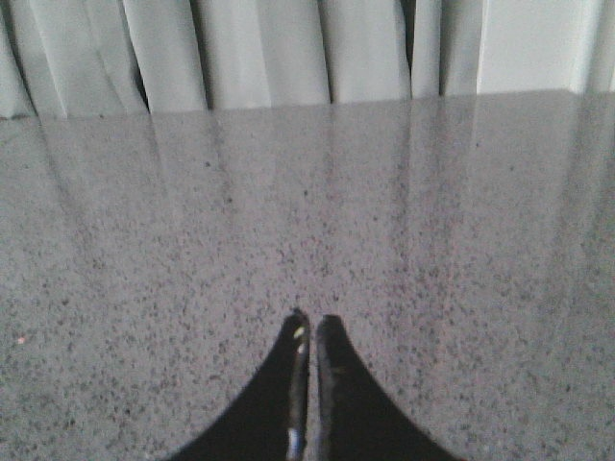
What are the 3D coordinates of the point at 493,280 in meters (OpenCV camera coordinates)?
(0.098, 0.033, 0.254)

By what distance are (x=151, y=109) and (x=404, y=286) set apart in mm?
498

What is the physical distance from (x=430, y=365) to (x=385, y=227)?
0.125m

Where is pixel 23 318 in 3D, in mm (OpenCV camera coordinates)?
(-153, 52, 253)

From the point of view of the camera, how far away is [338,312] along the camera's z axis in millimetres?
240

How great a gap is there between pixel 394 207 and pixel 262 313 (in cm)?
14.1

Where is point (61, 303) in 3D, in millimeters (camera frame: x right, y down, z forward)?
(-137, 46, 261)

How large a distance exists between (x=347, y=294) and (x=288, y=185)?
0.156 meters

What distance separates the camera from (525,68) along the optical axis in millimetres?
593

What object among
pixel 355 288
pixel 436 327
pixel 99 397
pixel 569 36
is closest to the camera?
pixel 99 397

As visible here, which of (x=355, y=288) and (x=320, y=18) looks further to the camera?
(x=320, y=18)

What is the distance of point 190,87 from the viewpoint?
0.623 m

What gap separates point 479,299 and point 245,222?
16.6cm

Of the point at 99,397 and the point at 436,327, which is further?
the point at 436,327

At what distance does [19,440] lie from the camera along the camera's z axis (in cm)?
18.5

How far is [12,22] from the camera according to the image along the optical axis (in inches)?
24.23

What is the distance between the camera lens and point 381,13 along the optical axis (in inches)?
22.60

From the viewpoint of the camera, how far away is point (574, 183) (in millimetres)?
352

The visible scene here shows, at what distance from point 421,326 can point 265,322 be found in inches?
3.01

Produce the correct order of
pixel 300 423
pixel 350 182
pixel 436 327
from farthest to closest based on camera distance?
pixel 350 182
pixel 436 327
pixel 300 423

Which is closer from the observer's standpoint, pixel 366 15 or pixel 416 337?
pixel 416 337

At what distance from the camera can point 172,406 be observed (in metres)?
0.194

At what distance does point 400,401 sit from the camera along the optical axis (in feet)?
0.617
